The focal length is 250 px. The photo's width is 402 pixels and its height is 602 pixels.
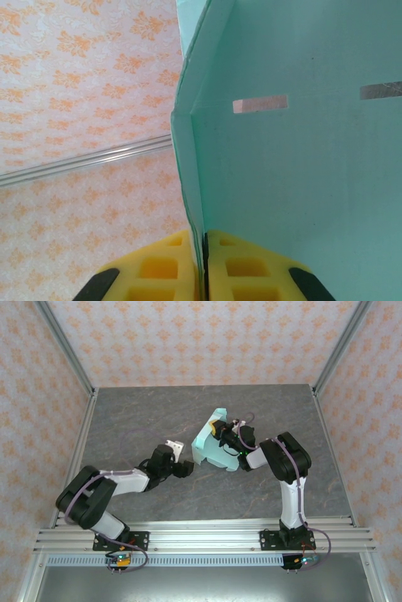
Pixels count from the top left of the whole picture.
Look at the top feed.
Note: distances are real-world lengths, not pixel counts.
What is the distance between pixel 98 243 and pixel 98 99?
44.3 centimetres

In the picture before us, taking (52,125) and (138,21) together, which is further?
(52,125)

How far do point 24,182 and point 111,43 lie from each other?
2.218 feet

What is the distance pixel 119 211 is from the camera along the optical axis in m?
0.754

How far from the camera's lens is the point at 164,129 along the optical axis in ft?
2.463

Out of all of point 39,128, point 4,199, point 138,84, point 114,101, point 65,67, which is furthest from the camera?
point 4,199

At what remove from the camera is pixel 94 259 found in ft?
2.348

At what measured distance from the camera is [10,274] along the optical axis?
732mm

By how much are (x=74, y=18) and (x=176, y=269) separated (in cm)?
40.8

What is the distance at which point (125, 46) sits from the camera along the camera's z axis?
423 mm

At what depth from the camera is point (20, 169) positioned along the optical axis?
81.0 centimetres

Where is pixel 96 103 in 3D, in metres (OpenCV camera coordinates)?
(-0.245, -0.104, 0.558)

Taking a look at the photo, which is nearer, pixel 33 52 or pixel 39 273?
pixel 33 52

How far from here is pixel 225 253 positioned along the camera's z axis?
71 millimetres

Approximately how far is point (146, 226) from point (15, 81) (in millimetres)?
487

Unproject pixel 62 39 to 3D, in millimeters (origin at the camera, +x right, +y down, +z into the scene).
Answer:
(-222, -173, 385)

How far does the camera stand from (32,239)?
758mm

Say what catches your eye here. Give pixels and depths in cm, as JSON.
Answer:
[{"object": "orange-patterned wall", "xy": [81, 75], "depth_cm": 46.7}]
